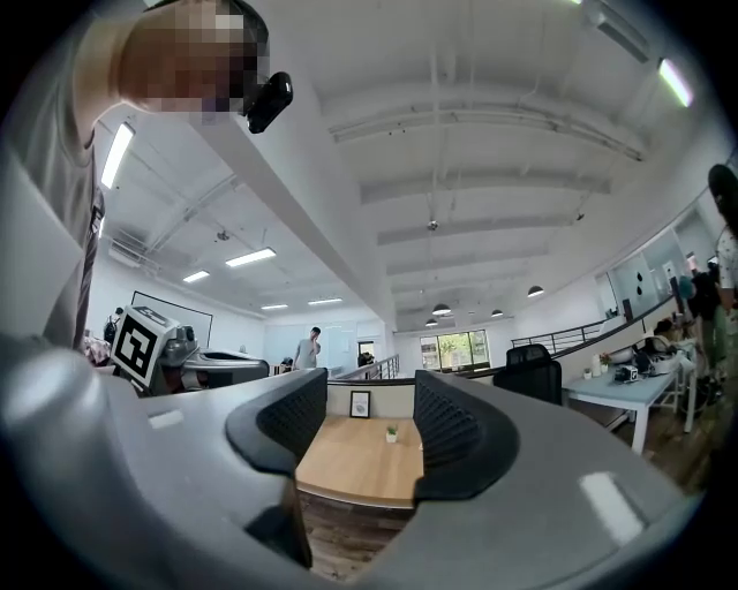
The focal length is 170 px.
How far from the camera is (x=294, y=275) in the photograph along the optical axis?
540.4 centimetres

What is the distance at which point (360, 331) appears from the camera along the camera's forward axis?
631.4cm

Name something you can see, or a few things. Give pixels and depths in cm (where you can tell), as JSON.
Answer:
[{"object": "small plant", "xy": [391, 435], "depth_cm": 75.7}, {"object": "wooden table", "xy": [347, 466]}]

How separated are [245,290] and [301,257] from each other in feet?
11.633

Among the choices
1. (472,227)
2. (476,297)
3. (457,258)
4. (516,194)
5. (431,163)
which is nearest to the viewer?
(431,163)

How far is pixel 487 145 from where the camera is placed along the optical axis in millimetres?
1790

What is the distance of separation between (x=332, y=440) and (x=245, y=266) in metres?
5.403

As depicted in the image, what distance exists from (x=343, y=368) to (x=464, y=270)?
5.338 meters

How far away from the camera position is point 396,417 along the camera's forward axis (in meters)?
1.110

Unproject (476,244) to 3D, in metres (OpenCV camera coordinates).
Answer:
(3.039, -1.222, 4.266)

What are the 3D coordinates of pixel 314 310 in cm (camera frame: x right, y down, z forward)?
(-207.8, 85.2, 675.3)

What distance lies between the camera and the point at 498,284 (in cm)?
589.7

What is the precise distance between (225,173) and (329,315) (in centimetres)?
556.1

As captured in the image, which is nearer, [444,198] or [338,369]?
[444,198]

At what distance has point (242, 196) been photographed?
2436 mm

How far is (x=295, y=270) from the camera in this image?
5.076 metres

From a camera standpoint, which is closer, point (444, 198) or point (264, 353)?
point (444, 198)

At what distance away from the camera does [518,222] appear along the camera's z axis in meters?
3.305
